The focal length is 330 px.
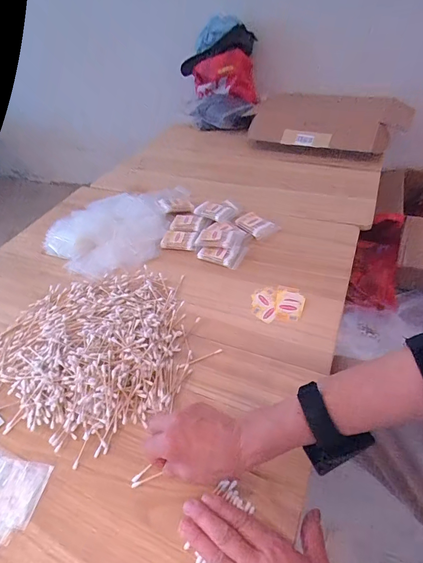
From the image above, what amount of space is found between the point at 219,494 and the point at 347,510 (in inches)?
22.27

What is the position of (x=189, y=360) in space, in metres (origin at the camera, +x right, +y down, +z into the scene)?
(-0.033, 0.122, 0.513)

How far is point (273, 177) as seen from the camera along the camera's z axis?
92.9 cm

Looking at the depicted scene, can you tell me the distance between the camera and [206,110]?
3.895 ft

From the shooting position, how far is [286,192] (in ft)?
2.81

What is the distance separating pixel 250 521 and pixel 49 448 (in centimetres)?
26.7

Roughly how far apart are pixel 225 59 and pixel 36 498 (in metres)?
1.32

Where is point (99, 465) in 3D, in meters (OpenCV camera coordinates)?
(-0.141, 0.231, 0.416)

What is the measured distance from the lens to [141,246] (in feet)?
2.38

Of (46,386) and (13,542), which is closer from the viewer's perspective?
(13,542)

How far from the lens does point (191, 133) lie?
3.784ft

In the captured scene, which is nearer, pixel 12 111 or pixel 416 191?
pixel 416 191

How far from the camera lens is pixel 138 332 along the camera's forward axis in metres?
0.53

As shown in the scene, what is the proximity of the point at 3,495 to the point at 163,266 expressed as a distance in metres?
0.43

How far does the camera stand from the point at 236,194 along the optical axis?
2.935ft

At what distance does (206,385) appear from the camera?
1.577 ft

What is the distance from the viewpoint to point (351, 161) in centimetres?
87.6

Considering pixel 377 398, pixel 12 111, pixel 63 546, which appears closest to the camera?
pixel 377 398

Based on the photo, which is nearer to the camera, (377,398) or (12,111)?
(377,398)

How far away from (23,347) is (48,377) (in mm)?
112

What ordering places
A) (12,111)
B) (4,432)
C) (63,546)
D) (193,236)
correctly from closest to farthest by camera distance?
1. (63,546)
2. (4,432)
3. (193,236)
4. (12,111)

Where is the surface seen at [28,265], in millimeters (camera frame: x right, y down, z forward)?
(-405, -36, 736)

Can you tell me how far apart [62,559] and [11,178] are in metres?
2.54
